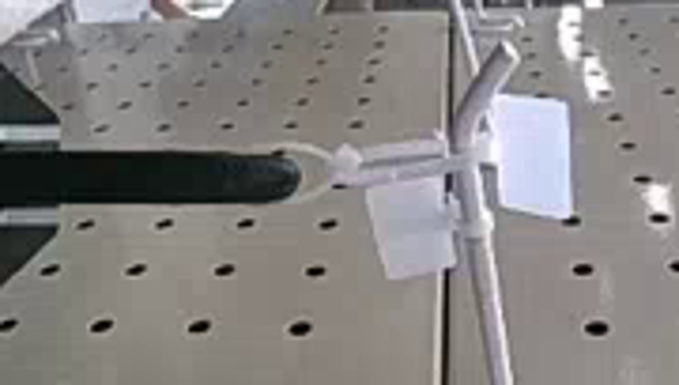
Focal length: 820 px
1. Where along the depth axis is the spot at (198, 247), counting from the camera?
0.277 m
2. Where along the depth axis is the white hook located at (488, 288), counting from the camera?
0.146 m
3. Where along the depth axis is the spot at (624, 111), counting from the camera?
0.349 m
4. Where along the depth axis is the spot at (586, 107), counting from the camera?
0.356 m
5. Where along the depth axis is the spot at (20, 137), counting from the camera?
0.146 m
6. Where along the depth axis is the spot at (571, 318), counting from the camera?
0.225 m
